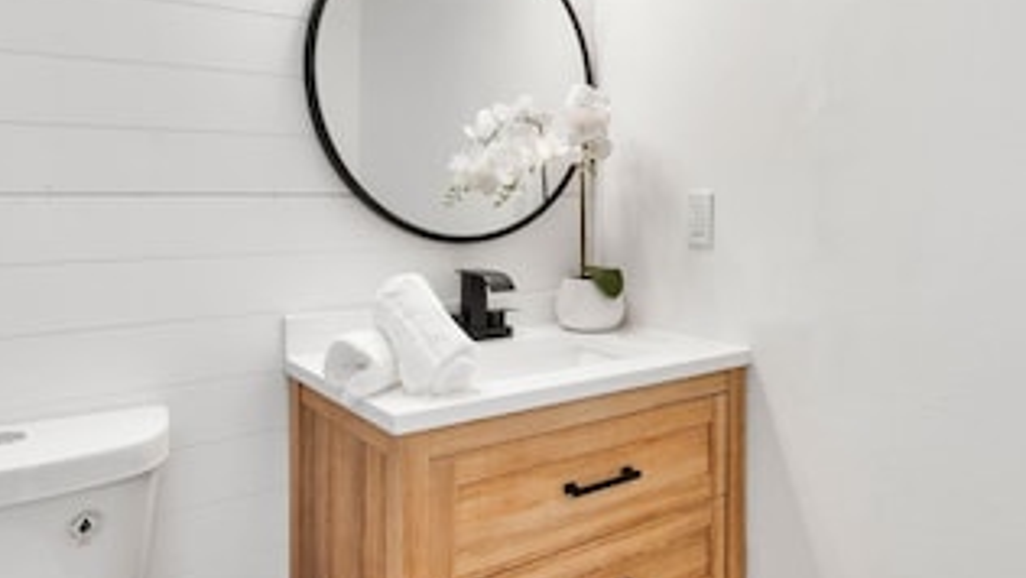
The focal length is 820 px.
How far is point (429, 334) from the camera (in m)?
1.26
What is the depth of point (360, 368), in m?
1.27
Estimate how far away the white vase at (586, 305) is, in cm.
181.1
